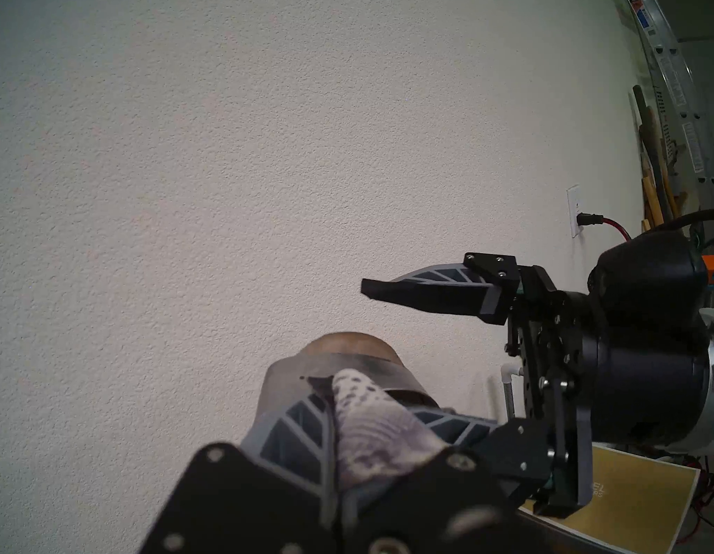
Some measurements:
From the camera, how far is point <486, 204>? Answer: 54.7 centimeters
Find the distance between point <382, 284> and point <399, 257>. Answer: 22.1 centimeters
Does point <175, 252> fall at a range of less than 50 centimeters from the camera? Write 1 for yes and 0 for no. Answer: 1
